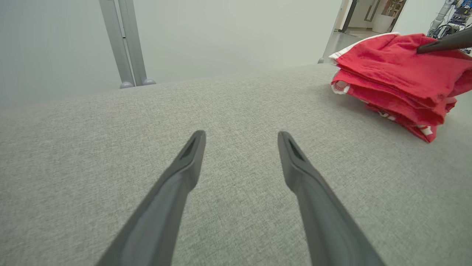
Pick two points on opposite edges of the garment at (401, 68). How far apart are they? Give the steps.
Physical size ≈ 14.3 cm
Opposite edges: (378, 113), (421, 33)
Size in pixels = √((421 - 378)² + (113 - 33)²) = 91 px
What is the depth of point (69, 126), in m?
0.19
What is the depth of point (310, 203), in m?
0.07
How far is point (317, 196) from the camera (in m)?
0.07
